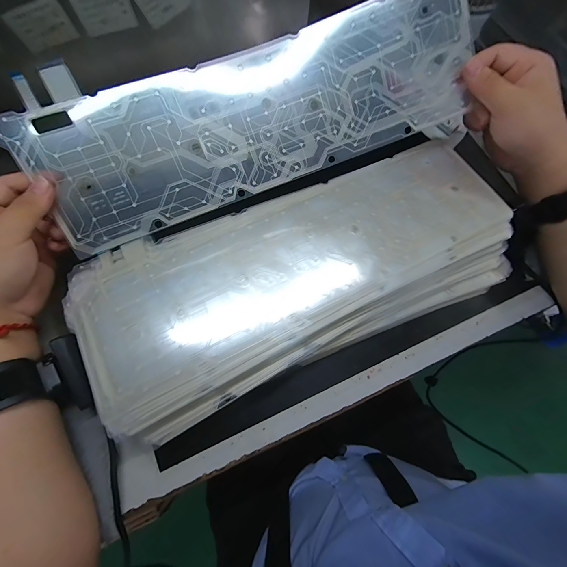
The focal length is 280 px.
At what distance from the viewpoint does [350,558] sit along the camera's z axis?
0.906ft

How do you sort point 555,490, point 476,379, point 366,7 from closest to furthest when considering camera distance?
point 555,490 → point 366,7 → point 476,379

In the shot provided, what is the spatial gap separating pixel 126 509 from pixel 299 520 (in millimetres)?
221

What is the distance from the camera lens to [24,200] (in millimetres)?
229

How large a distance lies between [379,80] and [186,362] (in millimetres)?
328

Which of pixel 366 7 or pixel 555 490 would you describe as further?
pixel 366 7

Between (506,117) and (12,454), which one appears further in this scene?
(506,117)

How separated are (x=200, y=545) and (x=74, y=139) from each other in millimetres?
660

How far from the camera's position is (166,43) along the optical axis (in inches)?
14.74

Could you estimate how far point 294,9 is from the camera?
0.389 metres

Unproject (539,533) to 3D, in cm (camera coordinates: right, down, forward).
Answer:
(17.8, 17.3, 19.3)

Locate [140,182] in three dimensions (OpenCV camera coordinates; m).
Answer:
(-0.137, -0.096, 0.266)

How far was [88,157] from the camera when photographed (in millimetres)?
247

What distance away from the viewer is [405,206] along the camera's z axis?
0.986 ft

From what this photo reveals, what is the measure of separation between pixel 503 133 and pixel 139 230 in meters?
0.381

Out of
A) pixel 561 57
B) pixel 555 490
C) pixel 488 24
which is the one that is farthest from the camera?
pixel 488 24

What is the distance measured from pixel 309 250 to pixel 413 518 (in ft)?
0.865

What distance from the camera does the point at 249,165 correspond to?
0.927ft

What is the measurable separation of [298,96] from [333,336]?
0.240 m

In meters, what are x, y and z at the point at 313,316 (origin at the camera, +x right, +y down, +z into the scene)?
(0.028, 0.031, 0.256)

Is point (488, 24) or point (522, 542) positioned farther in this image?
point (488, 24)

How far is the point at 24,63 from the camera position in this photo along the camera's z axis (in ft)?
1.099

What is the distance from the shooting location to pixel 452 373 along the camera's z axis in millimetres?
1281
